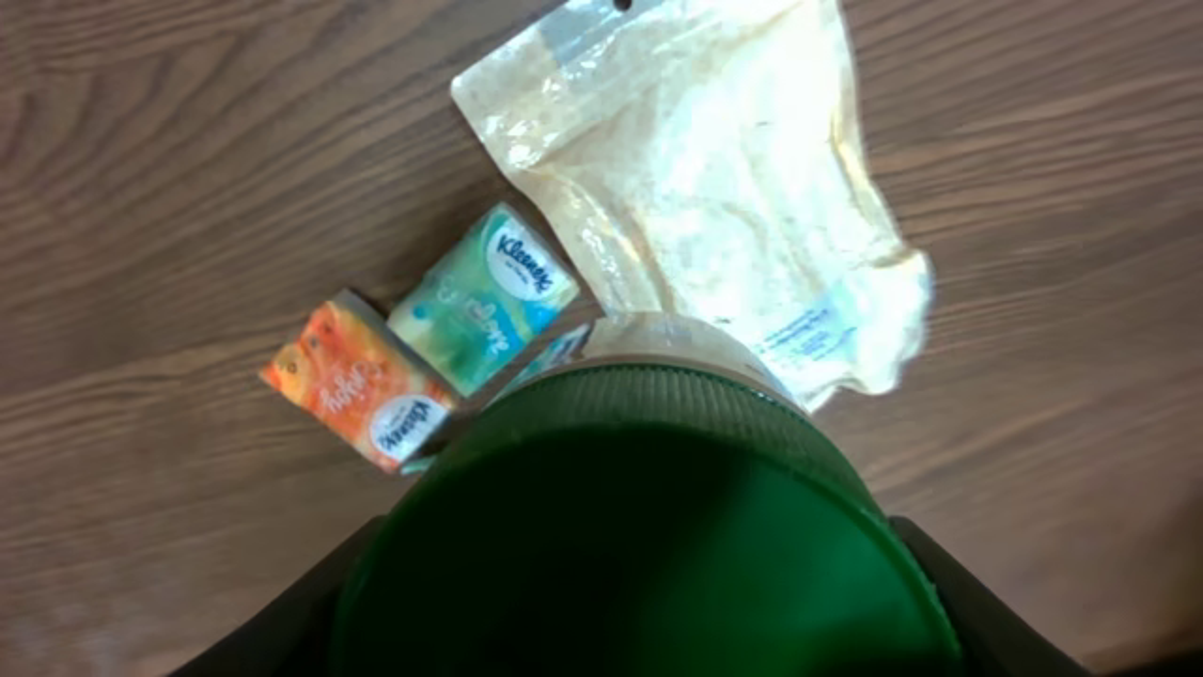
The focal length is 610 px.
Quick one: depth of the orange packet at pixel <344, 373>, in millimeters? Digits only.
270
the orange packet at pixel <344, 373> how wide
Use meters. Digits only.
0.050
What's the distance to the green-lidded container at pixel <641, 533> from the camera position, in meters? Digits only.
0.057
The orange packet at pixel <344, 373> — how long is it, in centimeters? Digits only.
7.3
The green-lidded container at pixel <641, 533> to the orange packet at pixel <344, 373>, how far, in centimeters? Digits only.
24.3
